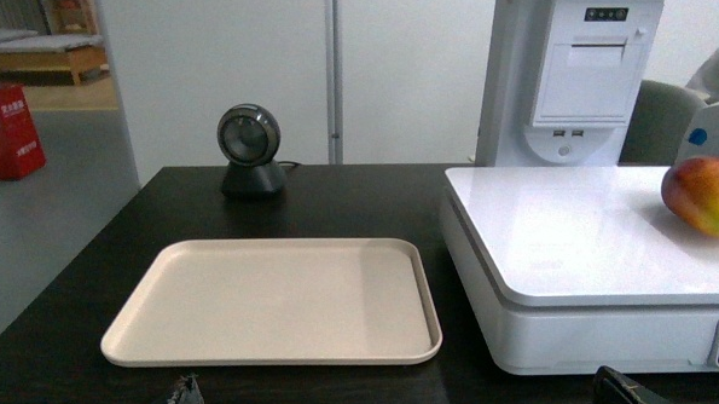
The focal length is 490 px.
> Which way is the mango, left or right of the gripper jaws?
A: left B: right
B
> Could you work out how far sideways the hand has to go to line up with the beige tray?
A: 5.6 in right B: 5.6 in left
B
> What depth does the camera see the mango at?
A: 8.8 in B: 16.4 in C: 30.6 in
B
